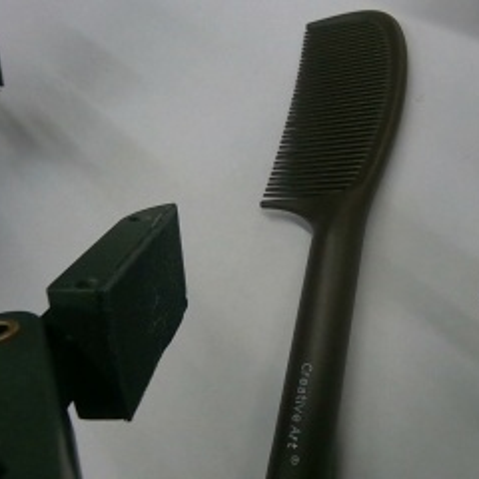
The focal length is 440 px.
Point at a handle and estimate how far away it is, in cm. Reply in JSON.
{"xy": [304, 440], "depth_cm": 12.6}
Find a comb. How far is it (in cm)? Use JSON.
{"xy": [342, 124], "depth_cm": 18.2}
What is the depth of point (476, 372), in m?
0.14
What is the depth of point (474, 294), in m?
0.14
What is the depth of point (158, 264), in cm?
8.6
